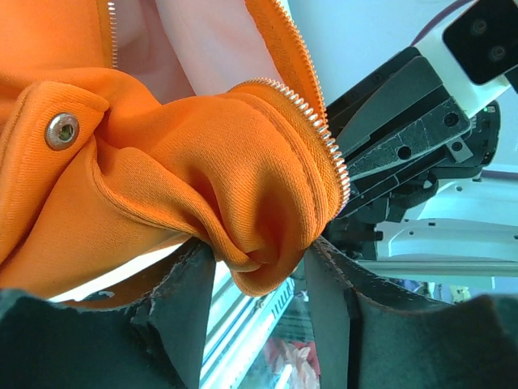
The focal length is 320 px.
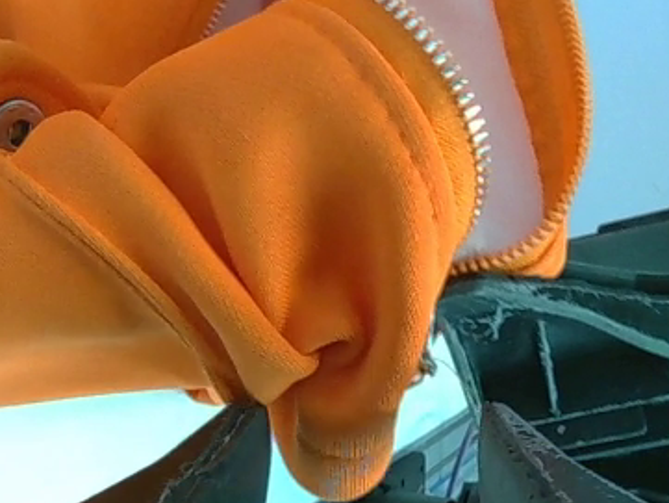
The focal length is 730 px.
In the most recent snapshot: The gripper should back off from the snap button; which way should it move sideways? right
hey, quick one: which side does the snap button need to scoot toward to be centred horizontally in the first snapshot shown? right
